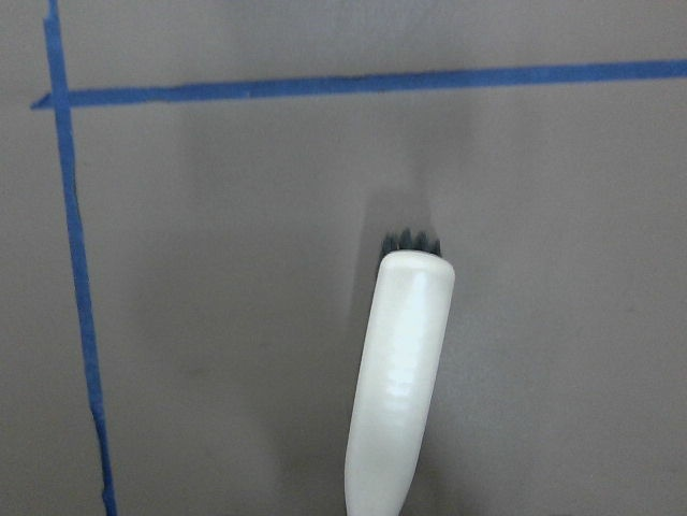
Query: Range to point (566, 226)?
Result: The distance between the lens and point (566, 226) is 29.7 cm.
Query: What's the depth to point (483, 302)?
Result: The distance from the camera to point (483, 302) is 30.7 cm.
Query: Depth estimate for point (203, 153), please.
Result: The range from the camera to point (203, 153) is 29.9 cm.
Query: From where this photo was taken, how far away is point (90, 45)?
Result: Measured from the camera, point (90, 45) is 29.1 cm away.
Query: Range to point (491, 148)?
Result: From the lens, point (491, 148) is about 29.2 cm away.
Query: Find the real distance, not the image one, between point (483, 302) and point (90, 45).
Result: Between point (483, 302) and point (90, 45), the distance is 28.0 cm.
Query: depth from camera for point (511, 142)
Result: In this image, the depth of point (511, 142) is roughly 29.1 cm.
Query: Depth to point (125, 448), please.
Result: From where the picture was taken, point (125, 448) is about 33.2 cm away.
